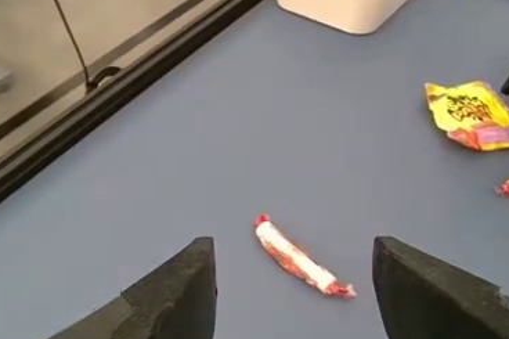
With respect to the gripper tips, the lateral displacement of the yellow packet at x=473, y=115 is 6.8 in right.
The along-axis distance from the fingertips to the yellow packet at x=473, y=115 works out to 10.9 in.
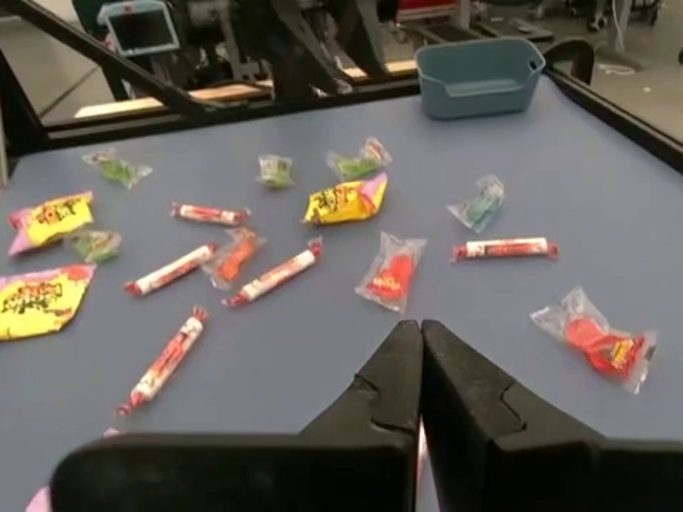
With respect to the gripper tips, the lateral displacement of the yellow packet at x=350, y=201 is 1.5 in left.
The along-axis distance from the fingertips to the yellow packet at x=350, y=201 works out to 12.2 in.
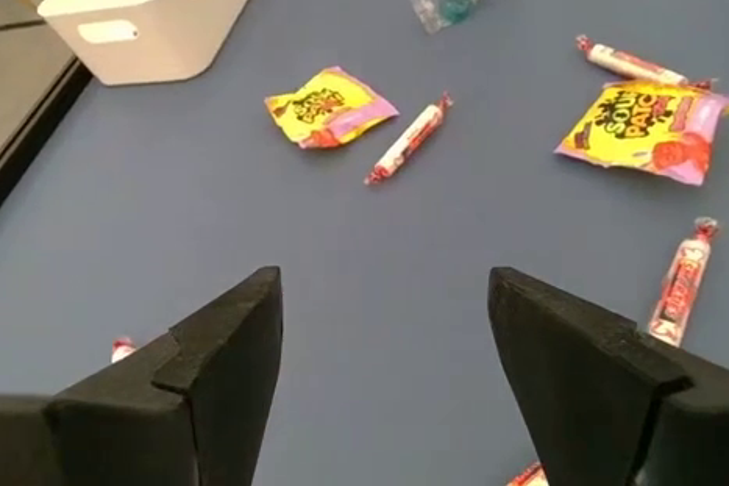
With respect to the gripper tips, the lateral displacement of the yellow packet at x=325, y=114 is 0.9 in left.
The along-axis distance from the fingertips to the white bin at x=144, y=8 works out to 13.3 in.
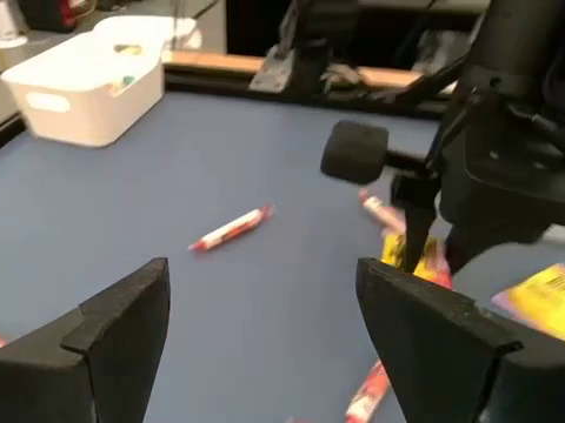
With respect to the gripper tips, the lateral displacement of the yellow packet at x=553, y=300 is 9.4 in right.
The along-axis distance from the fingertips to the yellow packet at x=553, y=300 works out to 6.1 in.
